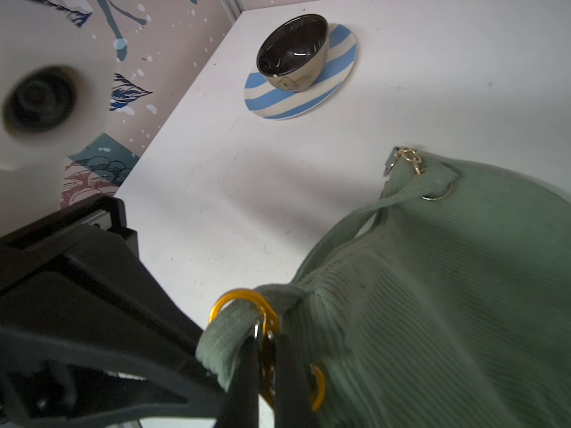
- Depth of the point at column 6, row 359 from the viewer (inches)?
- Close to 3in.
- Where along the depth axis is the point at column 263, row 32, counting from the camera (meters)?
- Close to 0.53m.
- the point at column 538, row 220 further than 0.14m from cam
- yep
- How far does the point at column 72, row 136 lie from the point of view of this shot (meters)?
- The point at column 72, row 136 sits about 0.07m away.
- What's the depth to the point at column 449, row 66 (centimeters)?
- The camera is 32cm from the point at column 449, row 66.
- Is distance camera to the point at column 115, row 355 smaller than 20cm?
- yep
